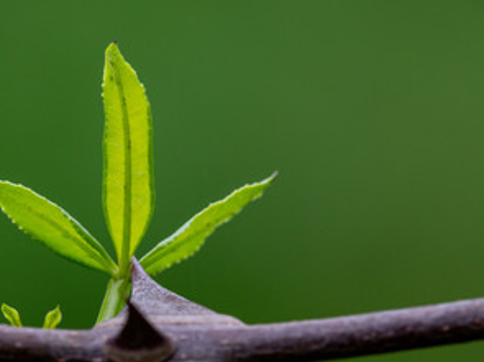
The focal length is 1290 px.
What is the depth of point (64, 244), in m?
0.129
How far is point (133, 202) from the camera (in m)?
0.131
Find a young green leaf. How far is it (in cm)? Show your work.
Position in the image: (127, 156)
Edges: (115, 43), (128, 267)
Span in pixels = sqrt((128 - 115)^2 + (267 - 43)^2) = 224 px
True span ≈ 2.2 cm
Depth = focal length * true span / span in pixels = 1290 * 2.2 / 224 = 12.7 cm
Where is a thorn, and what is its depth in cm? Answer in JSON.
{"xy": [138, 341], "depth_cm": 9.9}
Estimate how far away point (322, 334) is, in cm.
10.1
